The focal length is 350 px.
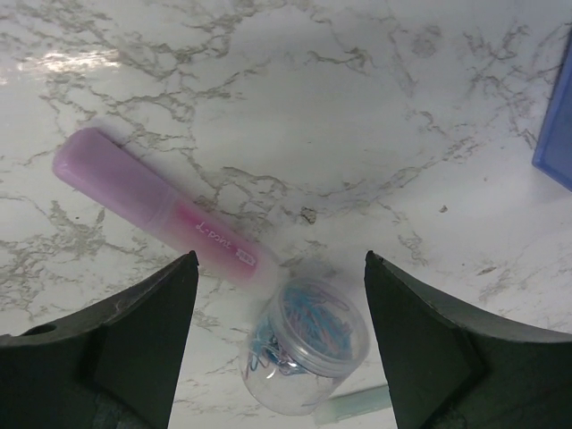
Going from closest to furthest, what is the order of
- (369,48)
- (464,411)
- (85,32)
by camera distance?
(464,411), (85,32), (369,48)

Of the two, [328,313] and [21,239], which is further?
[328,313]

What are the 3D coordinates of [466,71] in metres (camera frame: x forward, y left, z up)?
(0.156, -0.082, 0.065)

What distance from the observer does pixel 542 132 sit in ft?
0.599

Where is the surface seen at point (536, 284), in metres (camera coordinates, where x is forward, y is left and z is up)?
(0.272, -0.199, -0.055)

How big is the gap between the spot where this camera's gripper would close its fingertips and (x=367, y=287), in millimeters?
38

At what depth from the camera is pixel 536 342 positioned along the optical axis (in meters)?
0.048

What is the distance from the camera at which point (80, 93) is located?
0.130 m

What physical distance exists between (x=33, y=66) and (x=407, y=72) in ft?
0.478

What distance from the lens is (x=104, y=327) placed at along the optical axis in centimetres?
7.6

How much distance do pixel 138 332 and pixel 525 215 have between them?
9.25 inches

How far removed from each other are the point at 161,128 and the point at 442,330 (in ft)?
0.411

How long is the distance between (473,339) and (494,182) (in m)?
0.165

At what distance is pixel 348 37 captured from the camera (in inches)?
5.41

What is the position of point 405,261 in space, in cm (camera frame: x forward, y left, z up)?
(22.4, -7.8, -3.0)

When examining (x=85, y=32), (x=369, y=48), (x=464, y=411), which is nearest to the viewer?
(x=464, y=411)

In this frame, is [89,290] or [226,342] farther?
[226,342]

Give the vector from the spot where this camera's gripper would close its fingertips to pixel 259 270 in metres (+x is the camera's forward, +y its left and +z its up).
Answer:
(0.033, 0.011, -0.008)

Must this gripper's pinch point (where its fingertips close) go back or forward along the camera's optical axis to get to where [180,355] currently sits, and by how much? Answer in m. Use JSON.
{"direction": "back", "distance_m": 0.023}

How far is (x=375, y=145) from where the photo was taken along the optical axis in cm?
16.9

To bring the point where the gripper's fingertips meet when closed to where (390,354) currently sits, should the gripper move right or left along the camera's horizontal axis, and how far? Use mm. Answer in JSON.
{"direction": "right", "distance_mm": 37}

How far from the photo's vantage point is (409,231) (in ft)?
0.686

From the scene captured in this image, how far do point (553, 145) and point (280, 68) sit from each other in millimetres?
150

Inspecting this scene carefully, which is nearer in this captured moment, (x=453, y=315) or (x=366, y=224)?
(x=453, y=315)

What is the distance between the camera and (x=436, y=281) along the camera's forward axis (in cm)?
24.3

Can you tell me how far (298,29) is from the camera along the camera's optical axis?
0.435 feet

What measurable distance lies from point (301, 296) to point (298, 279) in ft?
0.042
